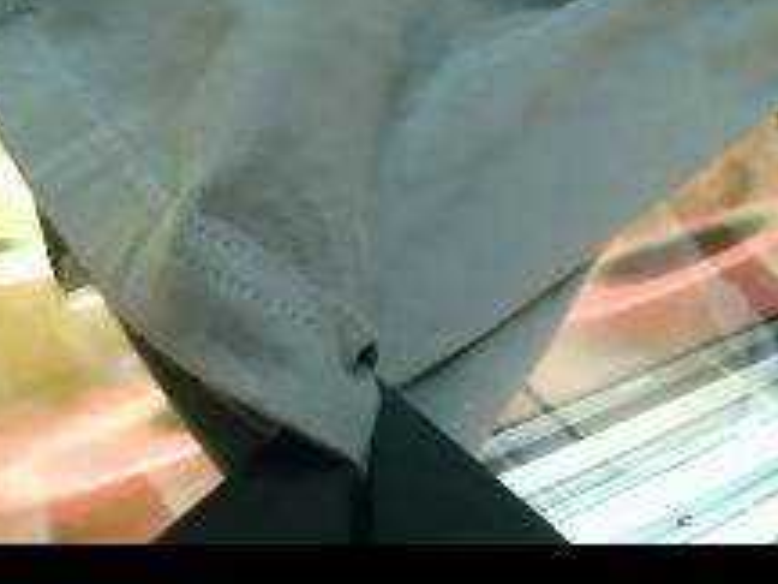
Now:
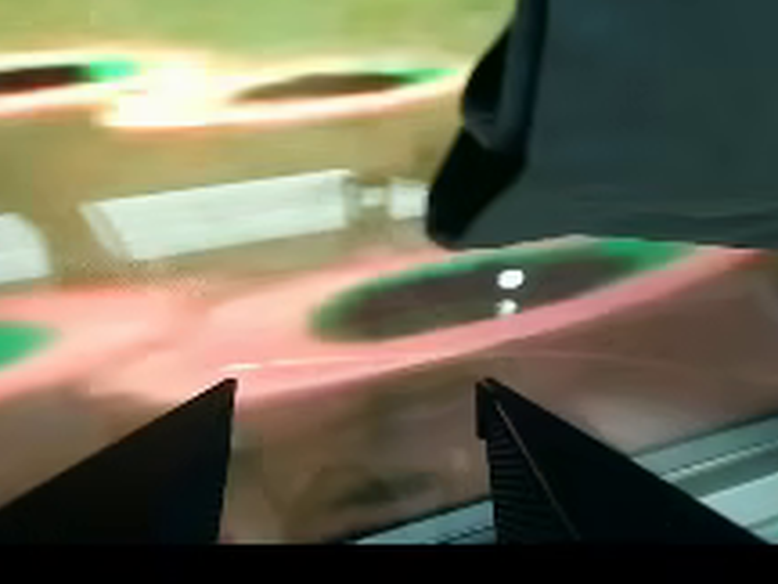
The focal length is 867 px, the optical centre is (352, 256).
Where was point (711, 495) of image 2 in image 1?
[540, 456]
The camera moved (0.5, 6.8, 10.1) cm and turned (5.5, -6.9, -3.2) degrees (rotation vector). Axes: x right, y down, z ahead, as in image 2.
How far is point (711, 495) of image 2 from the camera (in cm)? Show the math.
Same point in image 1: (540, 456)
Lens distortion: small
Corrected for the turn = (540, 456) rotated by (-5.5, 6.9, 3.2) degrees = (645, 569)
Shift in y = 569 - 495 = 74 px
Pixels from centre = 569 - 256 = 313 px
Depth = (focal length × move down - pixels from centre × move ahead) / shift = (867 × 6.8 - 313 × 10.1) / 74 = (5895.6 - 3161.3) / 74 = 2734.3 / 74 = 37.0 cm
